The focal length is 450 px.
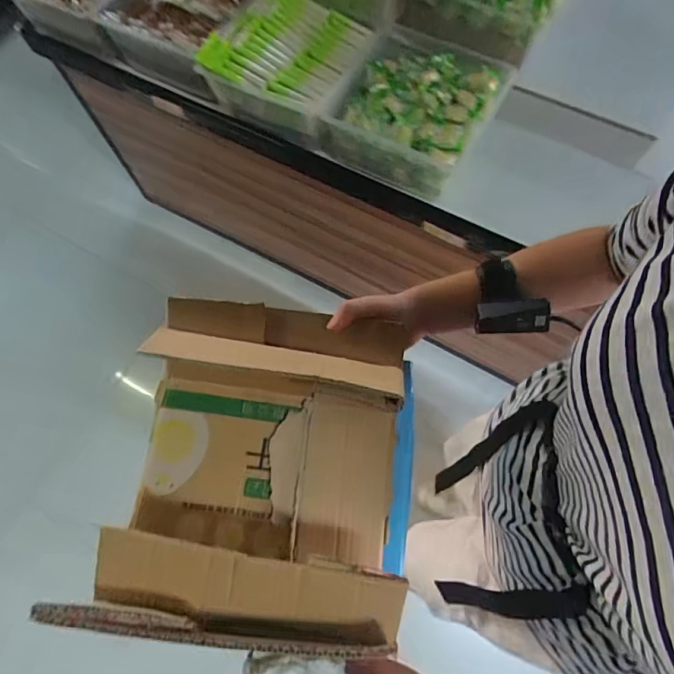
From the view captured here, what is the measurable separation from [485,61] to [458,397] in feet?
2.88

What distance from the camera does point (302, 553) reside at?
1.315 feet

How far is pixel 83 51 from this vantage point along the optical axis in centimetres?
113.2

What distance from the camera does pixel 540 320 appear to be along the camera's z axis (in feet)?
1.42

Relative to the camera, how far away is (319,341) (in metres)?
0.46

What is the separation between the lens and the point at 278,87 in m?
0.91

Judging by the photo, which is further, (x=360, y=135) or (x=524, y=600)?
(x=360, y=135)

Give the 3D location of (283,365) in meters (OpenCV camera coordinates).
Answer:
(-0.049, 0.026, 0.416)

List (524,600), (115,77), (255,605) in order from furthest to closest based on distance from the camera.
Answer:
1. (115,77)
2. (524,600)
3. (255,605)

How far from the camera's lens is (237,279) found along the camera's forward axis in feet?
5.83

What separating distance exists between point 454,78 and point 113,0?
798 mm

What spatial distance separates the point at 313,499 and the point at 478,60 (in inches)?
34.60

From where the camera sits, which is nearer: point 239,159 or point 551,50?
point 551,50

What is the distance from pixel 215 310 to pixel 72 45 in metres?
1.12

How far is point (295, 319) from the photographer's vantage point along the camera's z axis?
0.46 metres

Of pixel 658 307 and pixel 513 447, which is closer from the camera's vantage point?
pixel 658 307

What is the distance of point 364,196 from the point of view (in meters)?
0.99

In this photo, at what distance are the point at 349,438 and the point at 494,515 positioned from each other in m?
0.19

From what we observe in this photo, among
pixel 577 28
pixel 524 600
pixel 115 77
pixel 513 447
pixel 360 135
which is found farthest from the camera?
pixel 115 77

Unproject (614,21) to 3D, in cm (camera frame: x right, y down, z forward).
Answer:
(65.9, -74.9, 106.3)

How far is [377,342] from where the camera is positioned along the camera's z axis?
468mm

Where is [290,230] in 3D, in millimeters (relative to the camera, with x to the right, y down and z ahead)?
(-145, -332, 1398)

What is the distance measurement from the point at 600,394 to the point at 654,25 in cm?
138.8
